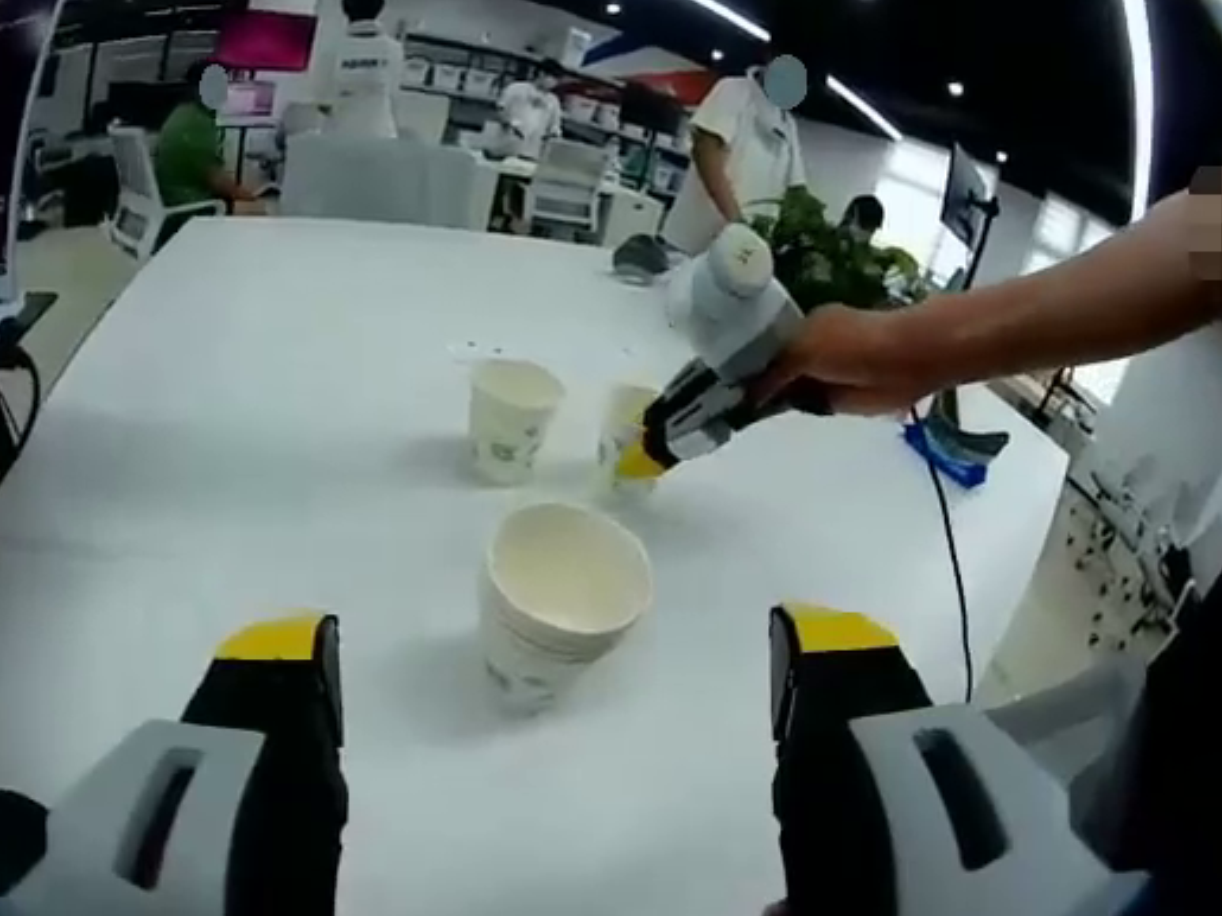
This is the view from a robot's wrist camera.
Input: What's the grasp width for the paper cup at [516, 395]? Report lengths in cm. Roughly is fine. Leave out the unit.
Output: 6
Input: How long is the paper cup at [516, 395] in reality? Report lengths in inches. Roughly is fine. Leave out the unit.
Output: 4
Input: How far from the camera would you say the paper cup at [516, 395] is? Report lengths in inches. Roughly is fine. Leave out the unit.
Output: 15
